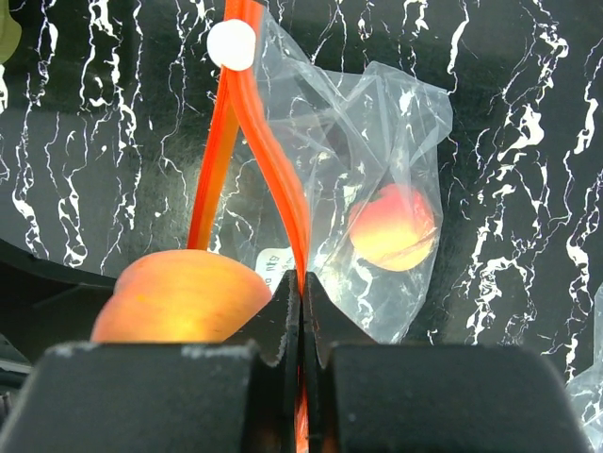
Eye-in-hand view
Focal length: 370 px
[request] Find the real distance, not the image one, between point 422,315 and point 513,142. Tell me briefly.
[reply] roughly 0.200m
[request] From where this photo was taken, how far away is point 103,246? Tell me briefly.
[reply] Around 0.416m.
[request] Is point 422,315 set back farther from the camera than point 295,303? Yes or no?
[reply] yes
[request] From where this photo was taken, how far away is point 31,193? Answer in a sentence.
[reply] Its depth is about 0.411m.
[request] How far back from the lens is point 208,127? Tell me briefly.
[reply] Approximately 0.383m.
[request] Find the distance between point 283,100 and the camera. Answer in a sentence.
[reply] Point 283,100 sits about 0.370m away.
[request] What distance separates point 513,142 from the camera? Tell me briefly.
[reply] Somewhere near 0.364m.
